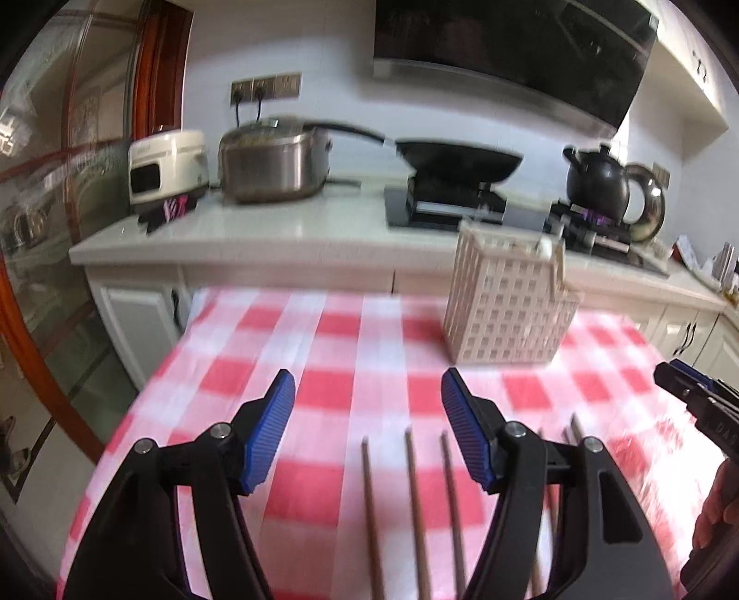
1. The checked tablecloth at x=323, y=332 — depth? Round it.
The depth is 36 cm.
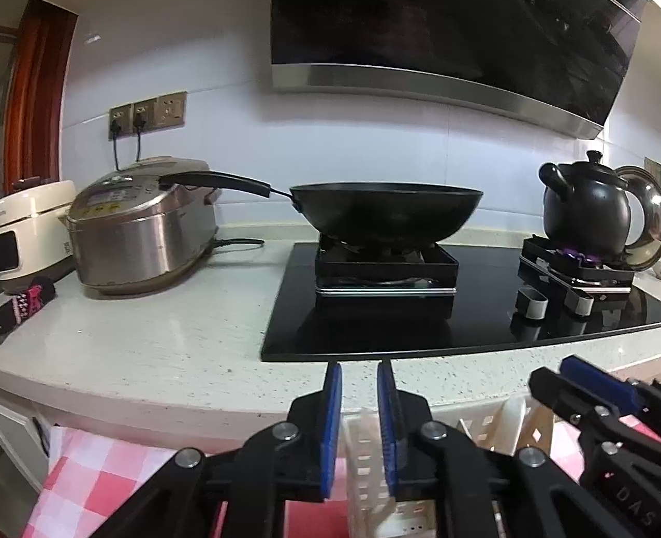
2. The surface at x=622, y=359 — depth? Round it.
The depth is 27 cm.
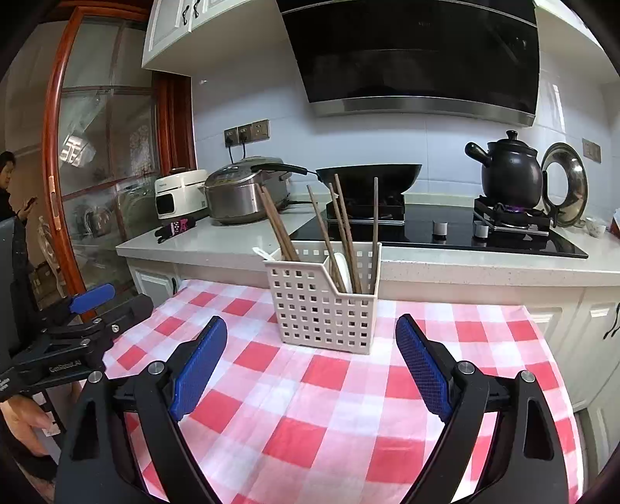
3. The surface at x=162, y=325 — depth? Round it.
The depth is 42 cm.
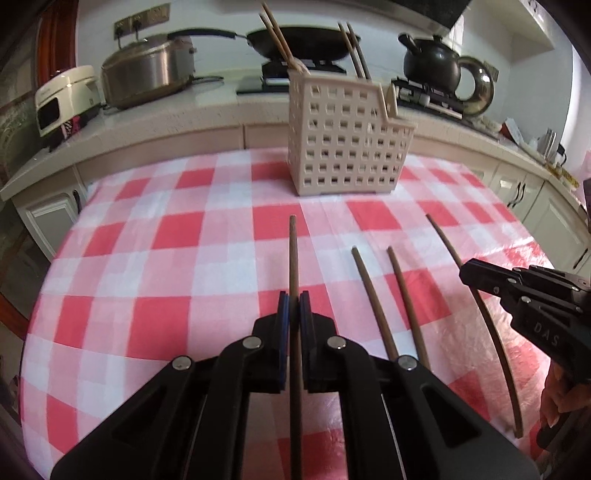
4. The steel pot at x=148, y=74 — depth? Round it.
The depth is 35 cm.
